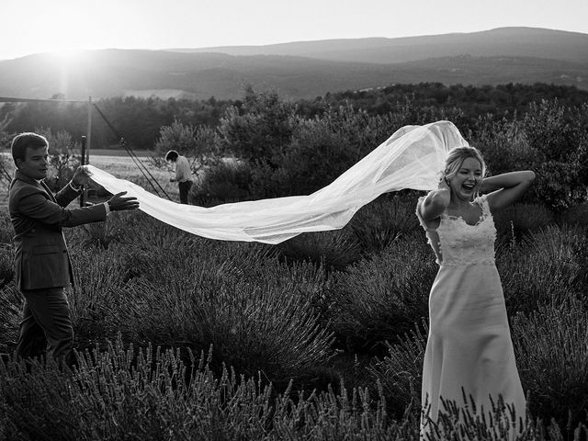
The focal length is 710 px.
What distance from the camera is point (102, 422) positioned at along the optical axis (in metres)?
3.15

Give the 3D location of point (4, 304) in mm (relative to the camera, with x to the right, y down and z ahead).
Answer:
(-2489, 722, 6105)

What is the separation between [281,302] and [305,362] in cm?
67

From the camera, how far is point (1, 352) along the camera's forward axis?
224 inches

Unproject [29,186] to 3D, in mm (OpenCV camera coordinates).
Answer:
(-1685, -214, 4535)

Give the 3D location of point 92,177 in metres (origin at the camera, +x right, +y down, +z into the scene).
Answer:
(-1.62, -0.34, 5.70)

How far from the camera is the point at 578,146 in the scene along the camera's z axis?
15.3 m

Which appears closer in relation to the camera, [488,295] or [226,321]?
[488,295]

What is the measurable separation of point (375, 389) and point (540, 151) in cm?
1204

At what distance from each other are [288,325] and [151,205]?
1817 millimetres

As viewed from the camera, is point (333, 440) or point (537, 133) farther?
point (537, 133)

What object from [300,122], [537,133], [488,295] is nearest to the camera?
[488,295]

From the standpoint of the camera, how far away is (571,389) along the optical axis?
3.96 m

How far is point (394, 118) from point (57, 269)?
46.3 feet

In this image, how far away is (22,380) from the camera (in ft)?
12.6

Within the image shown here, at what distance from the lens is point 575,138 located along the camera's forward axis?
50.7 feet

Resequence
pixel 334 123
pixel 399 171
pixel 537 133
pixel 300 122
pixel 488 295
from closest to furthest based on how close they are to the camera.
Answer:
pixel 488 295, pixel 399 171, pixel 537 133, pixel 334 123, pixel 300 122

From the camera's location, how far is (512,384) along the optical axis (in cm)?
357

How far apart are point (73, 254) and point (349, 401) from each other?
4.14 m

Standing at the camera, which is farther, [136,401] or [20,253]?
[20,253]

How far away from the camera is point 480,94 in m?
57.7

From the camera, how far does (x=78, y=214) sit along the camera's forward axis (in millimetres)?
4598

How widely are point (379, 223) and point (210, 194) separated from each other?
9.43 meters
